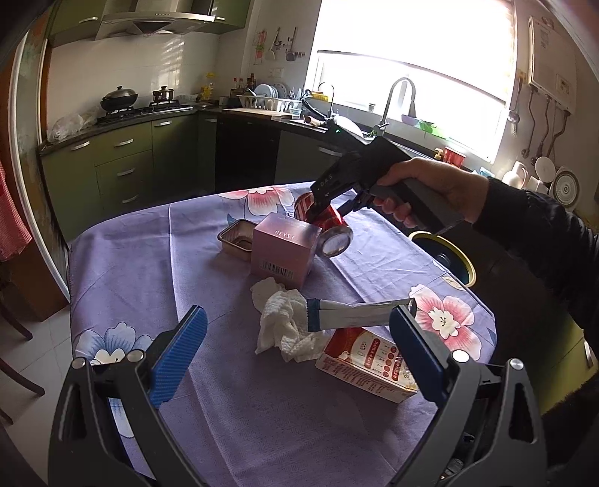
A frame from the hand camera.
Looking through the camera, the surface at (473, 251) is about 75.3 cm away.
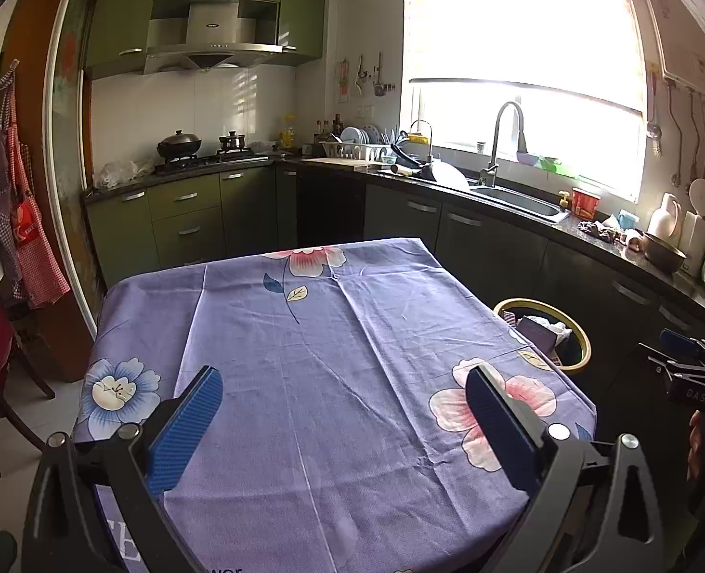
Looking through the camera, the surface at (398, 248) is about 63.0 cm away.
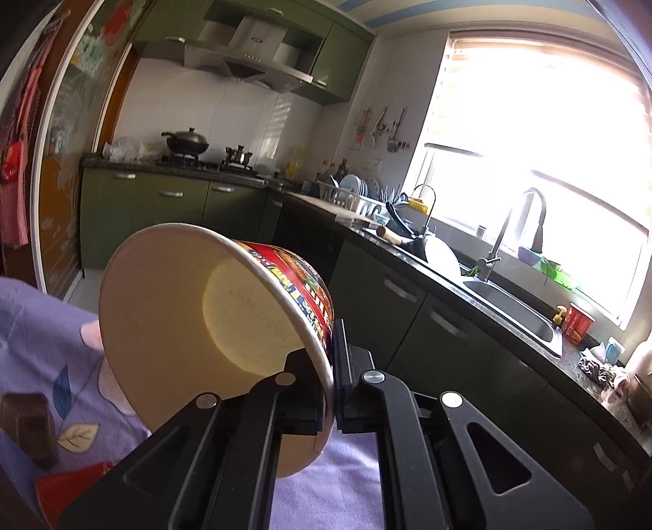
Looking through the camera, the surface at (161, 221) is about 125.9 cm away.
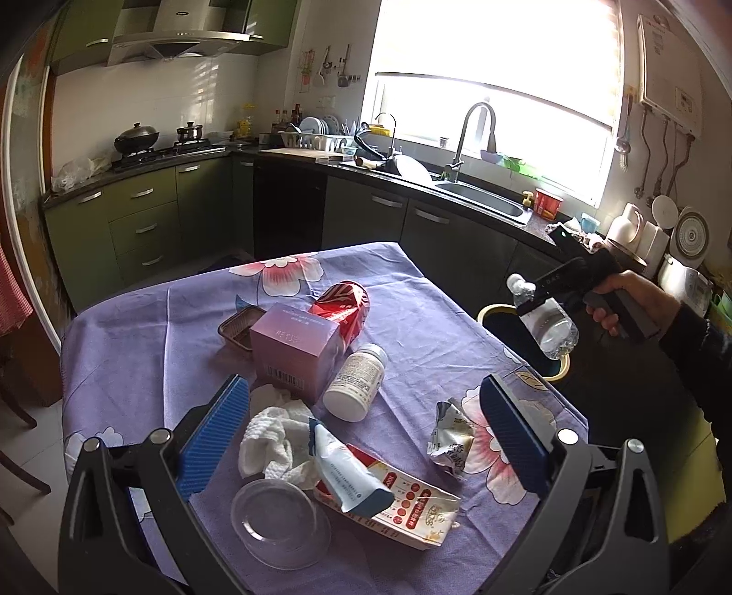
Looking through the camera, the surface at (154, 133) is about 113.5 cm away.
